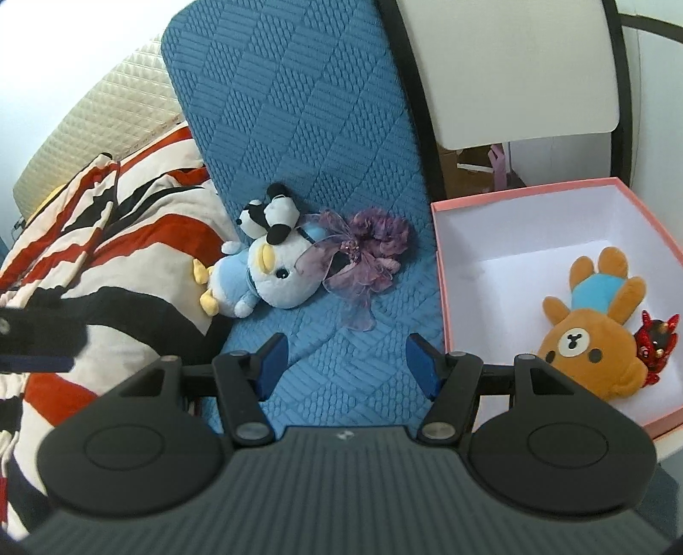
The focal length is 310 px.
If I drew a straight line from the brown bear plush at (593, 329) to the spot at pixel (349, 112), how long would it be (cm)?
39.0 cm
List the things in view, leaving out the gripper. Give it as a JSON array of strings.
["blue and white penguin plush", "small black and white plush", "purple sheer ruffled fabric item", "blue quilted pad", "striped red, black and white fabric", "cream quilted surface", "white box with pink rim", "brown bear plush", "shiny red and black item", "white panel with black edges"]
what depth is the purple ribbon flower at (367, 252) at
Measure in cm.
47.8 cm
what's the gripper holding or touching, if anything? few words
nothing, it's empty
What's the camera's distance to the brown bear plush at (593, 329) (cm)?
22.8 cm
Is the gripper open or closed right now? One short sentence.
The gripper is open.
Please estimate how far the white plastic bin at (502, 301) lies from the blue quilted mat at (325, 150). Measure in cm.
32.6 cm
